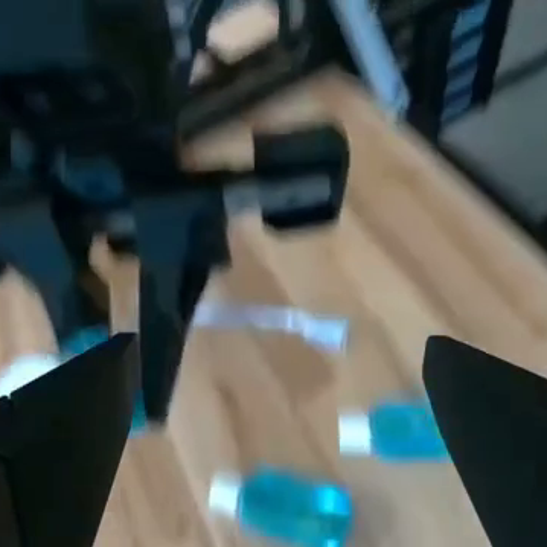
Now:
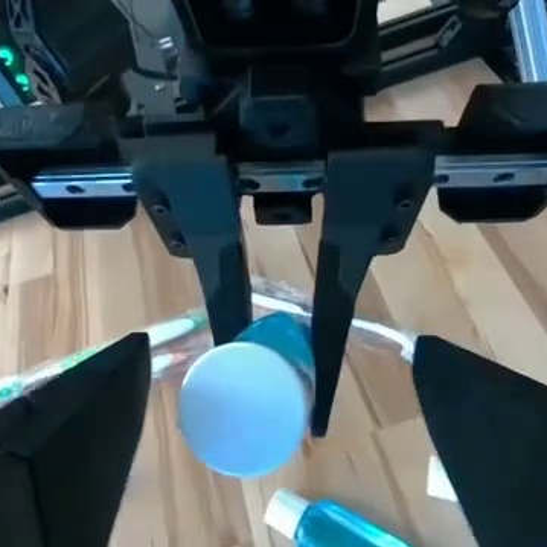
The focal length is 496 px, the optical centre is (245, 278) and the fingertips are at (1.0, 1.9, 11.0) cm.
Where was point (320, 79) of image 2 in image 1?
[124, 145]
